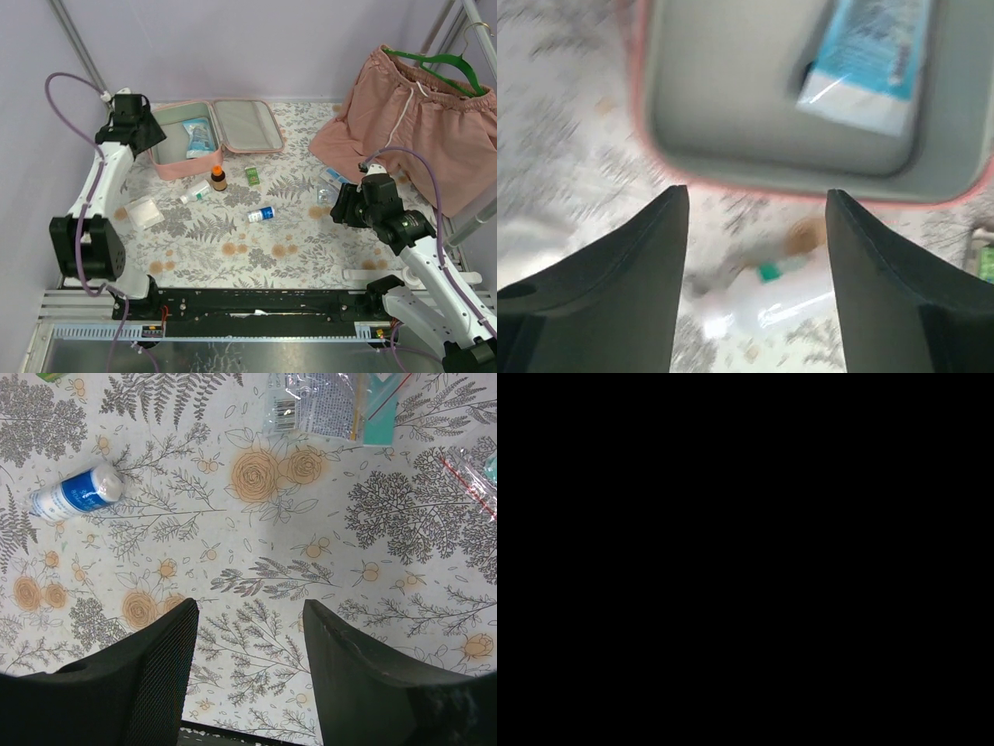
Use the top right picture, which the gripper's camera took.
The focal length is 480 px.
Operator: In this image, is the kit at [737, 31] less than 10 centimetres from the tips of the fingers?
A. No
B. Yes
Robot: A
